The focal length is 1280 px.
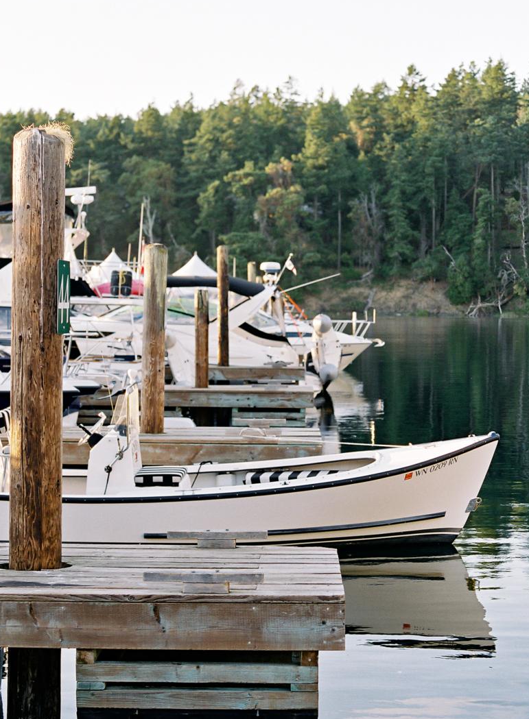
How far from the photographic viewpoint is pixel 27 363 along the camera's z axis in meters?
7.93

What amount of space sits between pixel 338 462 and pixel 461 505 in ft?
4.67

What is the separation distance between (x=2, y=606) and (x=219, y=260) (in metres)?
20.2

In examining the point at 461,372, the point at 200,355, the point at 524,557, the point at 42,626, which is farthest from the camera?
the point at 461,372

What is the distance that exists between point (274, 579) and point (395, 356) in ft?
147

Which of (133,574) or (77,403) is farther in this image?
(77,403)

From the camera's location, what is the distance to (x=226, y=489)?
1221 cm

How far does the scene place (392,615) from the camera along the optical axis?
12045 millimetres

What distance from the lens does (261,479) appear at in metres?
13.2

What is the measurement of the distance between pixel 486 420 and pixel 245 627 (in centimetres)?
2206

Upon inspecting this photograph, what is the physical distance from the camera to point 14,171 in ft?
26.0

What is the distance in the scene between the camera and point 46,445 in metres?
8.00

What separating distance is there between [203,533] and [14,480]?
7.02 feet

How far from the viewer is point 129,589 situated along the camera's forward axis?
759cm

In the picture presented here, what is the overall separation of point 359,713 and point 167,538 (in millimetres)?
2535

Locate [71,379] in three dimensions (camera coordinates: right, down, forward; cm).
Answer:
(-301, 31, 1998)

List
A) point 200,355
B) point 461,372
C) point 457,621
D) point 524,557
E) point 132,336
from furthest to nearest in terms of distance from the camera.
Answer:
point 461,372, point 132,336, point 200,355, point 524,557, point 457,621

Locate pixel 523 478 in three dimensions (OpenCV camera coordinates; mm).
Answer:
(4221, 1937, 20867)

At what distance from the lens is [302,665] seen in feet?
24.4

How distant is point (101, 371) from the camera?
24.5m

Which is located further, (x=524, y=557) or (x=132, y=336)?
(x=132, y=336)

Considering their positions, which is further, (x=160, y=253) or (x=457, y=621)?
(x=160, y=253)

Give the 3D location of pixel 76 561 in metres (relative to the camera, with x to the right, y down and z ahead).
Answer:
(-1.23, 1.32, 8.36)
